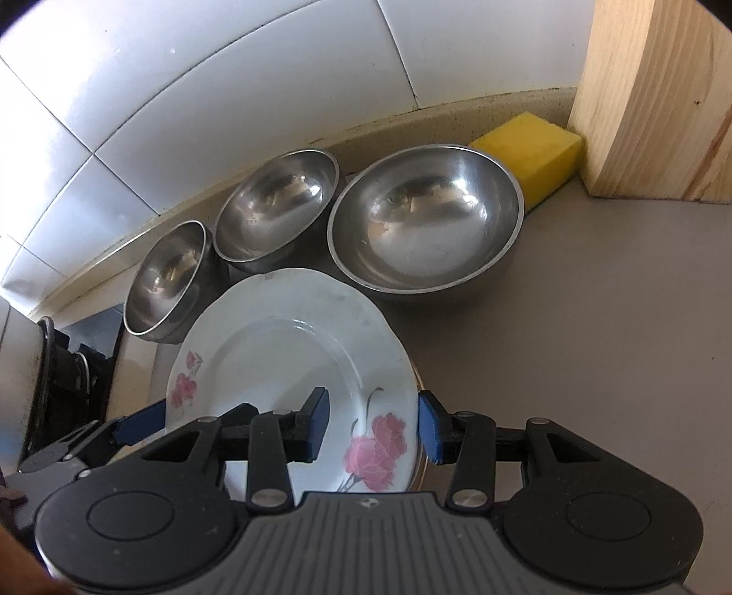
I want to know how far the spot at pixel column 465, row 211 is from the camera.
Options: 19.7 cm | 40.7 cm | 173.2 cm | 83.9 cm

19.7 cm

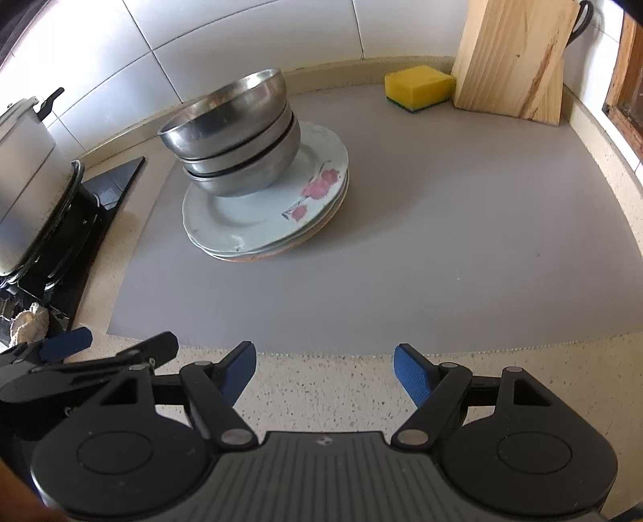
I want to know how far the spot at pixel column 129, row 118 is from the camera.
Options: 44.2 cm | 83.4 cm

44.2 cm

